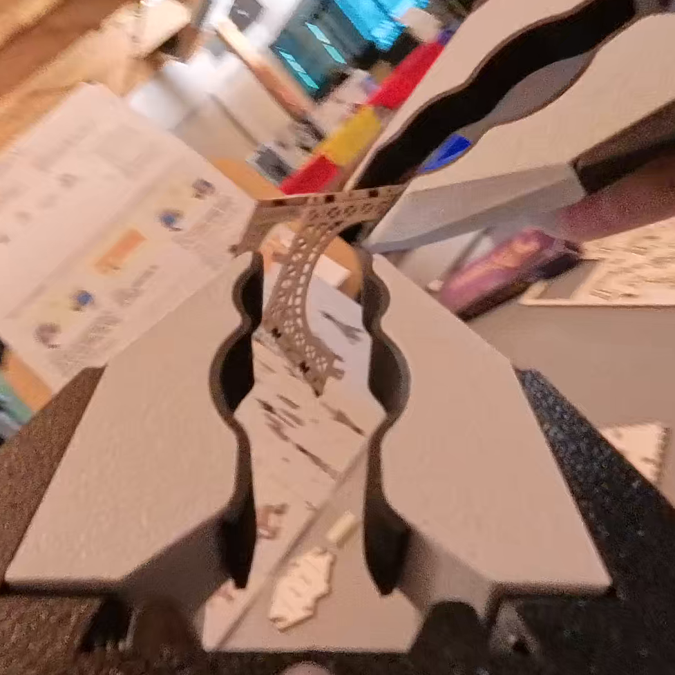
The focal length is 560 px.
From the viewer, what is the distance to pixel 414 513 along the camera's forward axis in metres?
0.07

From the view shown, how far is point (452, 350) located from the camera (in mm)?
102

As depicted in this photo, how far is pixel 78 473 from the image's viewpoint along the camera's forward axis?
75mm

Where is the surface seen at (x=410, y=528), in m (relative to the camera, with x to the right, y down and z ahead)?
(0.009, 0.023, 0.071)

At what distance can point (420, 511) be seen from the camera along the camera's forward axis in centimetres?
7.3

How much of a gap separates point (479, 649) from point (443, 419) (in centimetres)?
3.4

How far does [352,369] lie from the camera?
0.51 metres

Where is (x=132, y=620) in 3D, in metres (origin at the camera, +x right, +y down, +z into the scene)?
(-0.023, 0.032, 0.064)

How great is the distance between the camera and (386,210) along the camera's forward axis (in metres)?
0.17

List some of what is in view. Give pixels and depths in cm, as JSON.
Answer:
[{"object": "purple box", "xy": [501, 273], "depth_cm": 52.2}]

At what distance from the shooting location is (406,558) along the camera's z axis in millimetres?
72

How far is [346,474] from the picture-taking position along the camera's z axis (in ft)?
1.61
